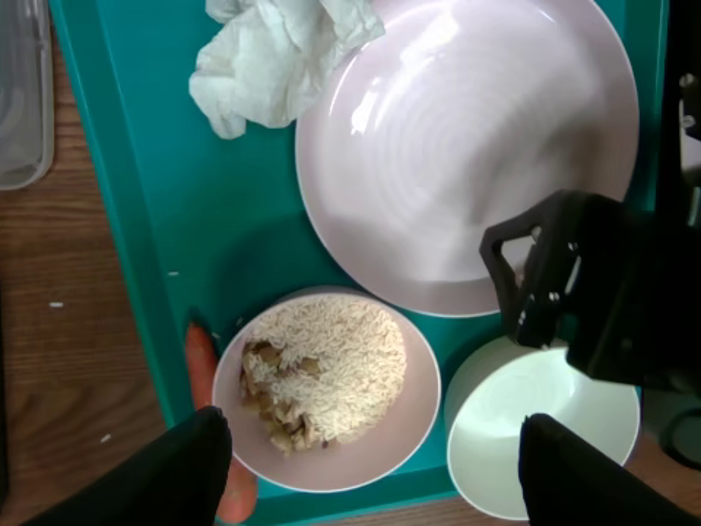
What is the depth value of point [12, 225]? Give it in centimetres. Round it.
26 cm
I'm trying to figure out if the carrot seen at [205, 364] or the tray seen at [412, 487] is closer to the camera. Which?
the carrot
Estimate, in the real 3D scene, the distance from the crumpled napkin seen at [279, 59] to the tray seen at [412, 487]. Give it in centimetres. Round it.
27 cm
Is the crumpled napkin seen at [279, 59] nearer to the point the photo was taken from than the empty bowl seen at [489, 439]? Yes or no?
yes
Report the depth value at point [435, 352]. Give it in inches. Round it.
12 in
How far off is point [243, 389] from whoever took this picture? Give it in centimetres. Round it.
26 cm
